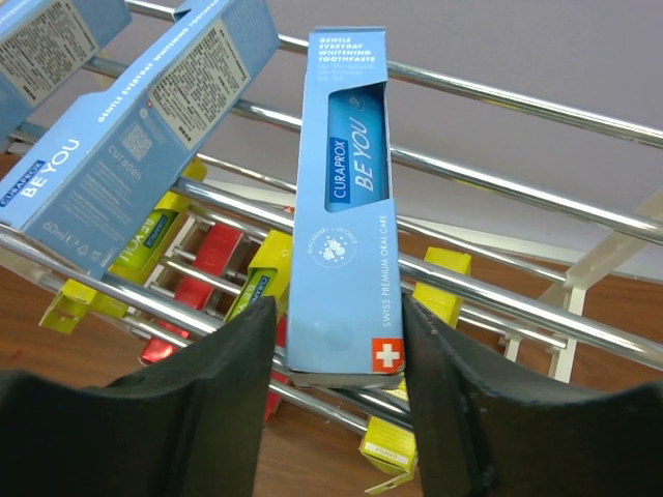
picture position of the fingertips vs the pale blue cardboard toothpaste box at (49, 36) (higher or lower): lower
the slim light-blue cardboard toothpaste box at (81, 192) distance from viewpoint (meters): 0.153
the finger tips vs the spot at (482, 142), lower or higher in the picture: lower
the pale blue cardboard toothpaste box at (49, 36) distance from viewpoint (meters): 0.215
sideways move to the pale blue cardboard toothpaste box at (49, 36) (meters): left: 0.154
